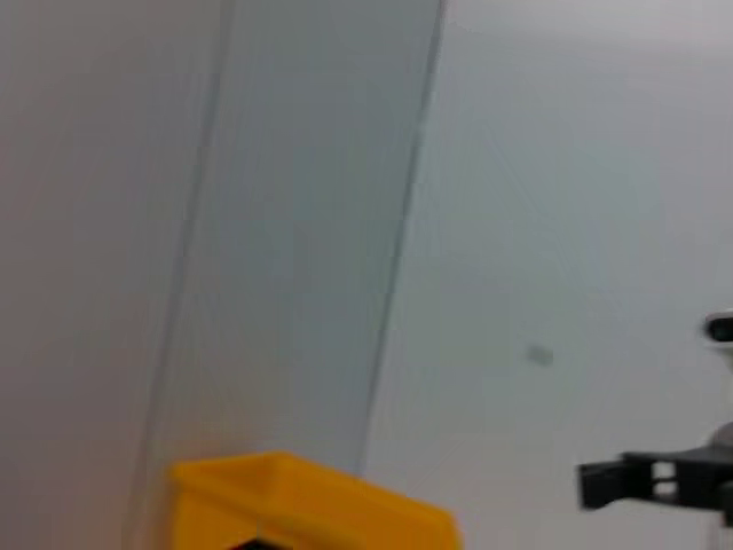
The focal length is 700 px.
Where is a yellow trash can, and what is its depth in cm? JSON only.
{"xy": [235, 507], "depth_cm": 49.9}
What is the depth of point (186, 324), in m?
0.56
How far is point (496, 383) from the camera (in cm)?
81.6
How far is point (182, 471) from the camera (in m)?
0.55
